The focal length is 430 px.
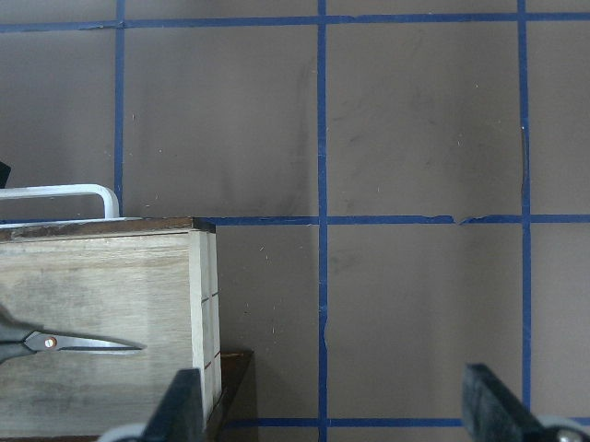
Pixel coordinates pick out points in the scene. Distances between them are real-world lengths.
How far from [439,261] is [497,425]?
15.68 inches

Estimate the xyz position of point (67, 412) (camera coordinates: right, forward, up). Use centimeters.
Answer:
(-20.5, 38.2, -17.1)

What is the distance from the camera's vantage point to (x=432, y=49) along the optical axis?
50.4cm

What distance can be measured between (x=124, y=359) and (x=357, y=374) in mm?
261

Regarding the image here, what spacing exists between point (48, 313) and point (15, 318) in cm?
3.1

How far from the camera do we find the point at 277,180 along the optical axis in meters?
0.507

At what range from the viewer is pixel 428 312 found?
50.2cm

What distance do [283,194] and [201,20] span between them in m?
0.230

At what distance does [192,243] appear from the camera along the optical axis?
0.374 meters

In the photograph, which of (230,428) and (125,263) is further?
(230,428)

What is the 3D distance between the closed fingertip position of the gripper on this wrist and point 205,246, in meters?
0.244

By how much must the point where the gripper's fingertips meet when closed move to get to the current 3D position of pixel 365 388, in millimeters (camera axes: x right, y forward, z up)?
(69, 342, -137)

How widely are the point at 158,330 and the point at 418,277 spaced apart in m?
0.293

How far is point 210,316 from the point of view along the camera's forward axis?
0.372m

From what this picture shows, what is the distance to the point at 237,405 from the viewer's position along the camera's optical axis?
505 millimetres

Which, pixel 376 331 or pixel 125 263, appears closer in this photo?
pixel 125 263

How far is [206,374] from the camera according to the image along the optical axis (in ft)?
1.115

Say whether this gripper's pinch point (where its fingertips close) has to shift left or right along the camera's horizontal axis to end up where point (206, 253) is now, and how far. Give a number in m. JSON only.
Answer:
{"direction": "left", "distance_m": 0.092}

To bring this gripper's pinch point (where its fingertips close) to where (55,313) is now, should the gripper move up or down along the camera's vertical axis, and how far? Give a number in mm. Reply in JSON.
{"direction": "down", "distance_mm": 25}

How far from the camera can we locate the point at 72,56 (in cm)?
51.2

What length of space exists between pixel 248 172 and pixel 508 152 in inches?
12.05

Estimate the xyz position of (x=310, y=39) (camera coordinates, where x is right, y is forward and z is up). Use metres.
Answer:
(0.016, 0.507, 0.217)

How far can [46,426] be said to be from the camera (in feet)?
1.250

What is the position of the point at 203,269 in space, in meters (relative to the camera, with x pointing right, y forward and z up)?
(-0.081, 0.373, -0.041)
